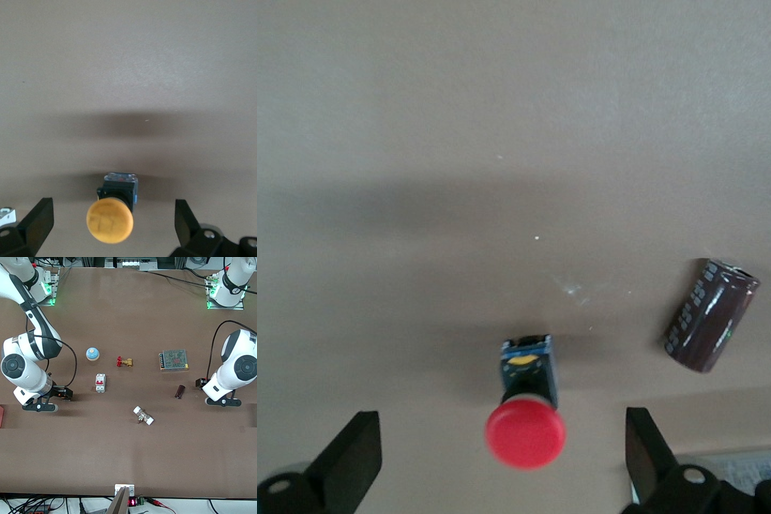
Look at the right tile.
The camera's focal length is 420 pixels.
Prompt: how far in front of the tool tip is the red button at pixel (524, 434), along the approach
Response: 2.9 cm.

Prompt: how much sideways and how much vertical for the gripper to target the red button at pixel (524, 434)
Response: Right: 0.7 cm / down: 2.2 cm.

